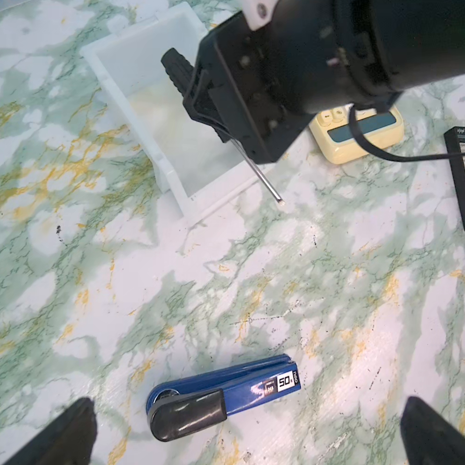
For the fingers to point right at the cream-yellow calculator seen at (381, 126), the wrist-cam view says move up.
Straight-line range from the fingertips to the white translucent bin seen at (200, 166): 0.31 metres.
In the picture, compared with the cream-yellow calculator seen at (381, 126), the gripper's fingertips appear lower.
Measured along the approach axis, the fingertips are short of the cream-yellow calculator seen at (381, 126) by 0.37 metres.
